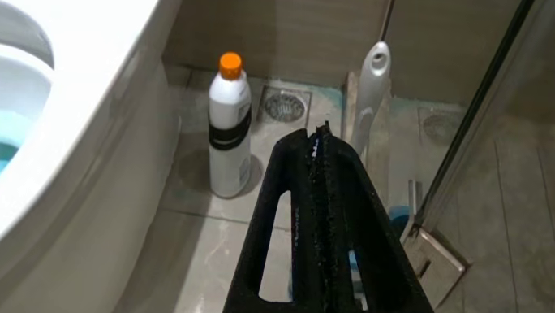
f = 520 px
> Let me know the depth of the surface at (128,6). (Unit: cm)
55.2 cm
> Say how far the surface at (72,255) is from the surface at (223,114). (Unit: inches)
10.9 in
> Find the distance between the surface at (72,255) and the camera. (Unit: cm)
60.1 cm
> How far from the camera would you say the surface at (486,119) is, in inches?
14.6 in
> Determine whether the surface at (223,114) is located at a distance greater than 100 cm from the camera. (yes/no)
no
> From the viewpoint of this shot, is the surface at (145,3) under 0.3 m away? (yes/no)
no
